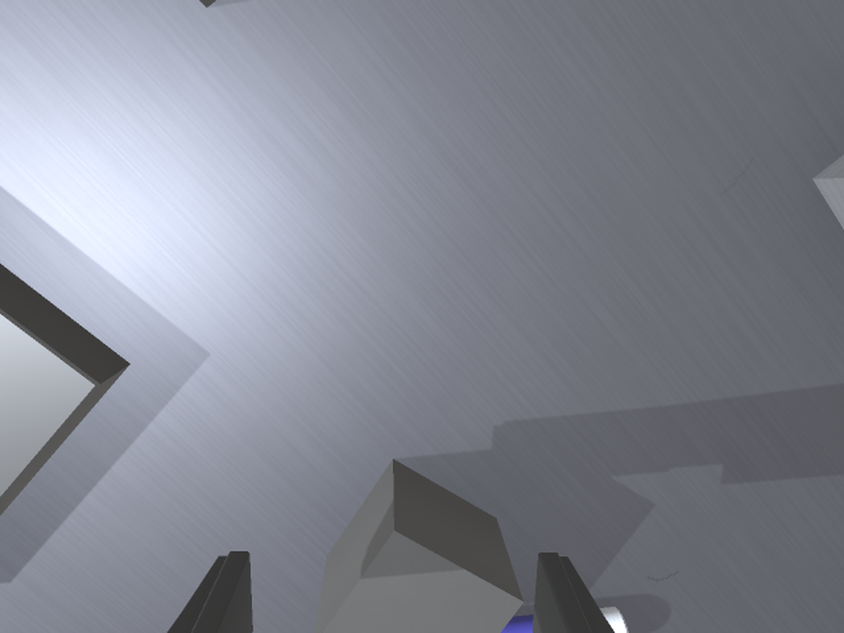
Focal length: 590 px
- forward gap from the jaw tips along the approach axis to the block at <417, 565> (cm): 2
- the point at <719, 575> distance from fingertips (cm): 14
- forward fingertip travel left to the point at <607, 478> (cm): 6
